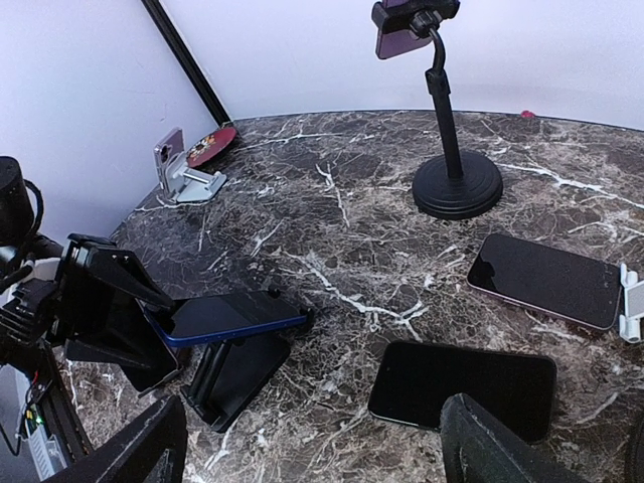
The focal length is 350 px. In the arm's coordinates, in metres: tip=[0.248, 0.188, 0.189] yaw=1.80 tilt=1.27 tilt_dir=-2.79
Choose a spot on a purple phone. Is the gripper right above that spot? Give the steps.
Purple phone: at (398, 42)
Going straight down, the gripper lands at: (402, 474)
Gap right in the picture ≈ 0.094 m
Gap up in the picture ≈ 0.328 m
Picture right, in the arm's axes = (cos(yaw), sin(yaw)) = (cos(1.80), sin(1.80)) = (-0.227, 0.974)
Picture up, in the arm's axes = (-sin(yaw), cos(yaw)) = (-0.974, -0.227)
Move = gap right × picture right + gap up × picture up = 0.094 × (-0.227, 0.974) + 0.328 × (-0.974, -0.227) = (-0.341, 0.017) m
New position = tip + move = (0.248, 0.188) + (-0.341, 0.017) = (-0.093, 0.205) m
Length of the move = √((-0.341)² + 0.017²) = 0.341 m
Lined up (within 0.02 m)? 0.341 ≥ 0.02, so no
